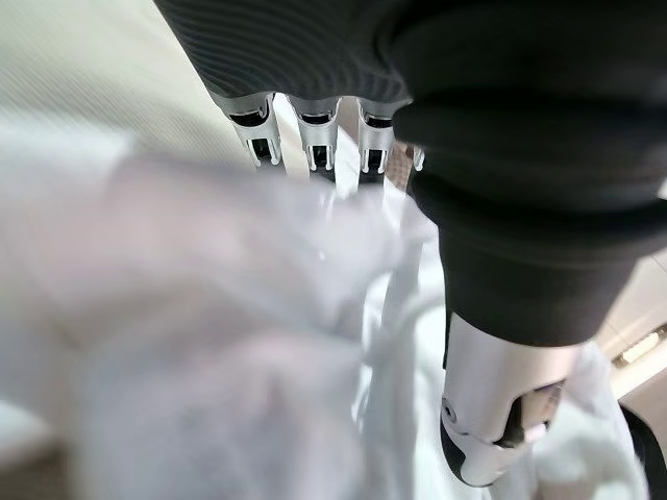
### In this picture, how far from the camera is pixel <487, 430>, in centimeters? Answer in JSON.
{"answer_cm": 7.3}

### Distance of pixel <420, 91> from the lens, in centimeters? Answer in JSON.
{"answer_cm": 5.5}

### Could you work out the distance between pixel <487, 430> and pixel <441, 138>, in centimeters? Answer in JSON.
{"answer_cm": 6.4}

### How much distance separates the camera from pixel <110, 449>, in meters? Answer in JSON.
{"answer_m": 0.091}

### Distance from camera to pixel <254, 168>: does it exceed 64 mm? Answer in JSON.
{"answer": true}

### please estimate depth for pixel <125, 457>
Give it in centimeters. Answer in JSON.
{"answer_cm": 9.0}

